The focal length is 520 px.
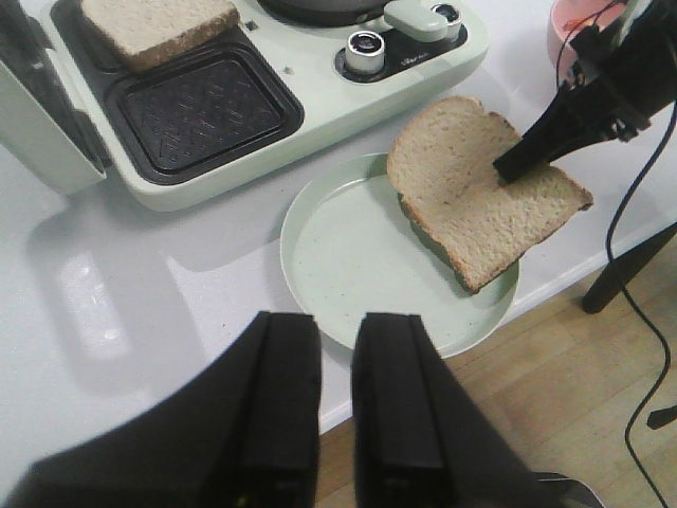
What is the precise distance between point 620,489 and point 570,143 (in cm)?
102.8

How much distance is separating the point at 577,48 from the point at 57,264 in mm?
400

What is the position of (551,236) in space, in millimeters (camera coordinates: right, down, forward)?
(177, 5, 435)

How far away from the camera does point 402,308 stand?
390 millimetres

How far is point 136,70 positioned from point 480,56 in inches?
11.82

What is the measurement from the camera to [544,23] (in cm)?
58.7

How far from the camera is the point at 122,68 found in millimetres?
441

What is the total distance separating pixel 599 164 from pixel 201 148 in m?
0.355

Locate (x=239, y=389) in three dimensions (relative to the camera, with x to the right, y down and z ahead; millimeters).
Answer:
(-16, 25, 82)

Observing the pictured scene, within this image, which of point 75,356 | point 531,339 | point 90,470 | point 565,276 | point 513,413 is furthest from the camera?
point 531,339

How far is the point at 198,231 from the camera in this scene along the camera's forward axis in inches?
16.70

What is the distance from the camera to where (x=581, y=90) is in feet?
1.049

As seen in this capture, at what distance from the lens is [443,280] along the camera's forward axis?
15.84 inches

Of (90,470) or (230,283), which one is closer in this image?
(90,470)

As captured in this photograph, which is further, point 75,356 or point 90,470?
point 75,356

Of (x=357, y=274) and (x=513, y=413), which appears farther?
(x=513, y=413)

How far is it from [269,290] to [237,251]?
4.4cm

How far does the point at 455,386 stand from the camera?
9.1 cm

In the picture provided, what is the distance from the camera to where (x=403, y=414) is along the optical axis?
8.1 centimetres

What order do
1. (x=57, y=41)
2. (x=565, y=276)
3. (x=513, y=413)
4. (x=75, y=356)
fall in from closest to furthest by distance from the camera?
1. (x=75, y=356)
2. (x=565, y=276)
3. (x=57, y=41)
4. (x=513, y=413)

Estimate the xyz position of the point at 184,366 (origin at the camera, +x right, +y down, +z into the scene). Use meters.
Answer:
(-0.109, 0.096, 0.367)

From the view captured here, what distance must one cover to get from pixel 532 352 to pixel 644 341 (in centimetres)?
28.0

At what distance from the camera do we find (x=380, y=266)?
0.408 meters
